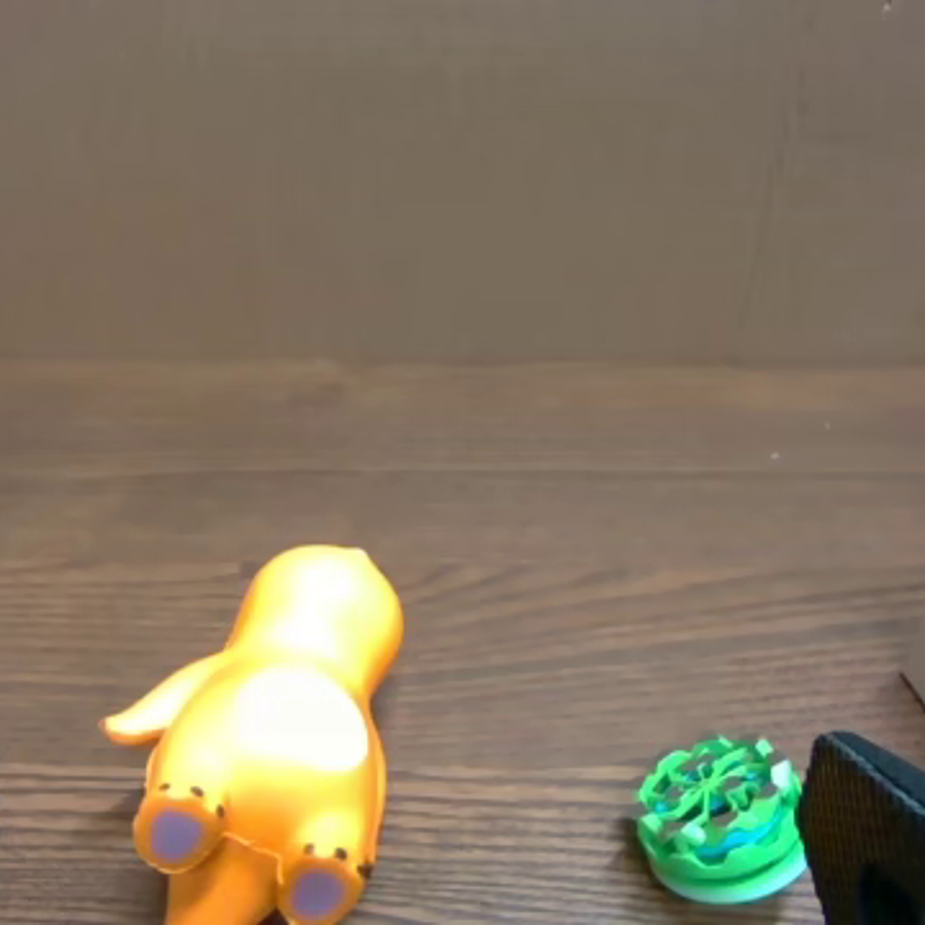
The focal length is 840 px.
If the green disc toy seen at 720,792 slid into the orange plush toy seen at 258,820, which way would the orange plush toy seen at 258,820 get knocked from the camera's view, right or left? Left
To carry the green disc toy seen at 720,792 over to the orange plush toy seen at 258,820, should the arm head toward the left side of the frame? Yes
